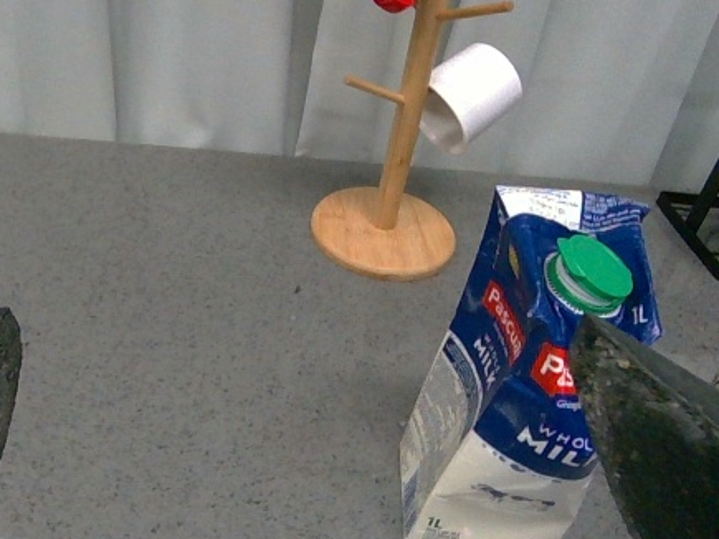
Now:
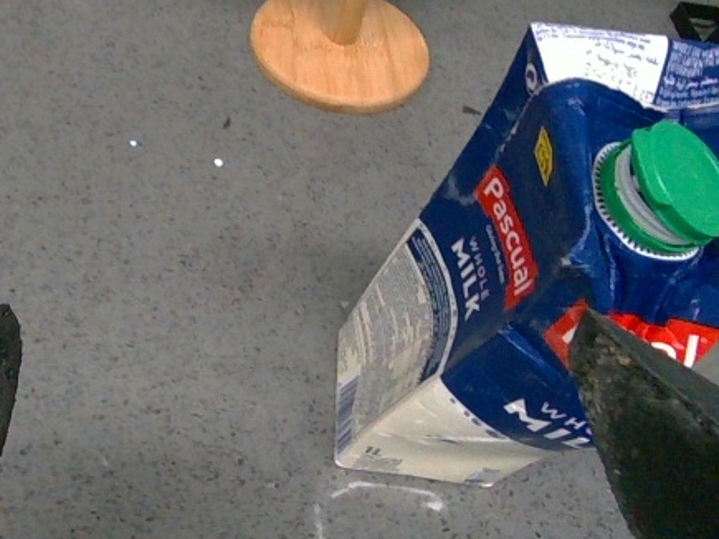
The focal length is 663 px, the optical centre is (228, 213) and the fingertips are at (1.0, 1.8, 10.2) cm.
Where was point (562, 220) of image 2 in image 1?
[527, 294]
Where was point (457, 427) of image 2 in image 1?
[491, 469]
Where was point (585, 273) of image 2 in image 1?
[543, 321]
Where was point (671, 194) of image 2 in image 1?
[586, 272]
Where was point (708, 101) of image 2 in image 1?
[611, 226]
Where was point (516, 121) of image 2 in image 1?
[497, 245]
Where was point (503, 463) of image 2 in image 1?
[542, 531]
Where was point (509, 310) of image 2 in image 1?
[511, 367]
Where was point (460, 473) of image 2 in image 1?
out of view
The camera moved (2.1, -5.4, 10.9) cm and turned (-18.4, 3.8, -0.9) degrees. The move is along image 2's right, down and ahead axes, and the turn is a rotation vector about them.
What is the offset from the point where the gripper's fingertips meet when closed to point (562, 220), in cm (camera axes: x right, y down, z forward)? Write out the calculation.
Match in image 1: (527, 294)
Lens distortion: small
Without the rotation = (527, 294) rotated by (18.4, -3.8, 0.9) degrees = (479, 84)
Parallax in y = 84 - 220 = -136 px
Pixels from centre = 84 - 213 = -129 px
Depth = (focal length * move down - pixels from centre * move ahead) / parallax = (663 * (-5.4) - (-129) * 10.9) / (-136) = (-3580.2 - (-1406.1)) / (-136) = -2174.1 / (-136) = 16.0 cm
Right of the camera = (x - centre x) * depth / focal length = (562 - 228) * 16.0 / 663 = 8.1 cm
Down from the camera = (y - centre y) * depth / focal length = (220 - 213) * 16.0 / 663 = 0.2 cm
Offset = (right, down, depth) - fingertips = (8.1, 0.2, 16.0) - (1.0, 1.8, 10.2) = (7.1, -1.6, 5.8) cm
Would the fingertips close on that exact spot? no
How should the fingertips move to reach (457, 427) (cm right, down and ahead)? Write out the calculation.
Match in image 1: (491, 469)
Lens distortion: small
Without the rotation = (491, 469) rotated by (18.4, -3.8, 0.9) degrees = (424, 245)
Parallax in y = 245 - 427 = -182 px
Pixels from centre = 245 - 213 = 32 px
Depth = (focal length * move down - pixels from centre * move ahead) / parallax = (663 * (-5.4) - 32 * 10.9) / (-182) = (-3580.2 - 348.8) / (-182) = -3929 / (-182) = 21.6 cm
Right of the camera = (x - centre x) * depth / focal length = (457 - 228) * 21.6 / 663 = 7.5 cm
Down from the camera = (y - centre y) * depth / focal length = (427 - 213) * 21.6 / 663 = 7.0 cm
Offset = (right, down, depth) - fingertips = (7.5, 7.0, 21.6) - (1.0, 1.8, 10.2) = (6.5, 5.2, 11.4) cm
Would the fingertips close on that exact spot? no
